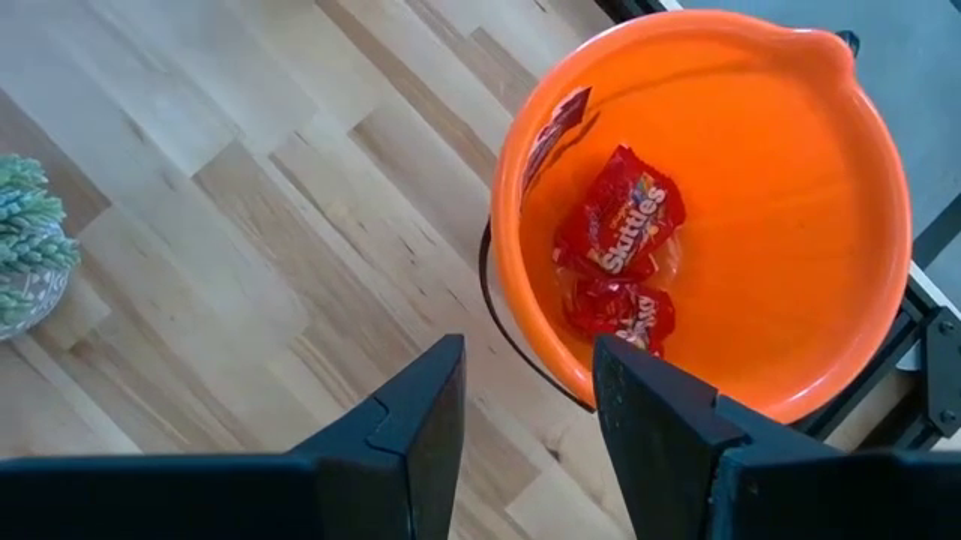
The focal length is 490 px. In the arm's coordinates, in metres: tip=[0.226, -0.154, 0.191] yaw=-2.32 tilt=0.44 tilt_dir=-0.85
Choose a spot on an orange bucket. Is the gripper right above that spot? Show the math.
Orange bucket: at (841, 225)
Where the gripper would land: (491, 324)
Gap right in the picture: about 0.149 m
Gap up in the picture: about 0.047 m
Picture right, in the arm's axes = (cos(yaw), sin(yaw)) = (cos(-2.32), sin(-2.32)) = (-0.681, -0.732)
Picture up, in the arm's axes = (-sin(yaw), cos(yaw)) = (0.732, -0.681)
Move = gap right * picture right + gap up * picture up = 0.149 * (-0.681, -0.732) + 0.047 * (0.732, -0.681) = (-0.067, -0.141) m
Target = tip + move = (0.226, -0.154) + (-0.067, -0.141) = (0.159, -0.295) m
Distance to move = sqrt((-0.067)^2 + (-0.141)^2) = 0.156 m
Lined up (within 0.02 m)? 0.156 >= 0.02, so no
